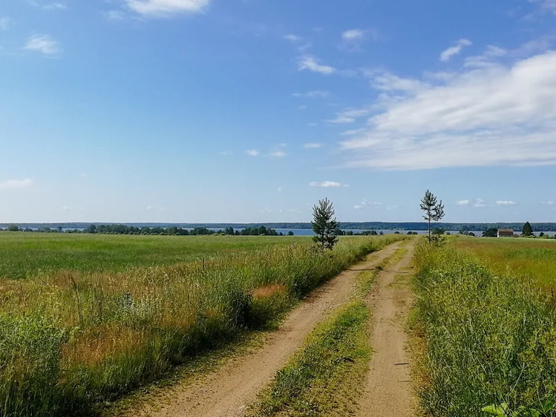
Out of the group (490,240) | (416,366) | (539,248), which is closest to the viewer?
(416,366)

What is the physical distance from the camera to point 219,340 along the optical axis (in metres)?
8.98

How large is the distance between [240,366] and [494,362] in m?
4.59

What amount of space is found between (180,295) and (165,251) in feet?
123

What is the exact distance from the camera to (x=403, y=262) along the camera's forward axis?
96.9 feet

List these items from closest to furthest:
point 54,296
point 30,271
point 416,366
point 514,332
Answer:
point 514,332, point 416,366, point 54,296, point 30,271

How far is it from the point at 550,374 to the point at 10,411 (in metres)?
5.62

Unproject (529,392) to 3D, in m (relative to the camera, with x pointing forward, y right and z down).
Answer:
(3.17, 1.85, 1.37)

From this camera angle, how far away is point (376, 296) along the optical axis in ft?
50.2

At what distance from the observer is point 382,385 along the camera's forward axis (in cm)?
675

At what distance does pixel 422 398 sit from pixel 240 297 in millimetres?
5655

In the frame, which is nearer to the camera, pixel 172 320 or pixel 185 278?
pixel 172 320

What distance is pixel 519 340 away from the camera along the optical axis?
471 centimetres

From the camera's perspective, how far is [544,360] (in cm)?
371

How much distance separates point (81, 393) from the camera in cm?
548

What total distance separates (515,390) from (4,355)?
5.87m

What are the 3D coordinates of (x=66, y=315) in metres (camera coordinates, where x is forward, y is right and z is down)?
(8.30, -4.38, 2.23)

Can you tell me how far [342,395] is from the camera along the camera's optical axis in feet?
20.6

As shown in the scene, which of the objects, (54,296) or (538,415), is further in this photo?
(54,296)

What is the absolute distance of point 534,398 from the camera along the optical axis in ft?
11.1

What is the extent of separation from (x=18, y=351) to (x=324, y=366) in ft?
16.0

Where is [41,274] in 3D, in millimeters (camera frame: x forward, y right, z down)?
(20444, -12089, 3414)

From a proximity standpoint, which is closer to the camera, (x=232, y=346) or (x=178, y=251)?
(x=232, y=346)
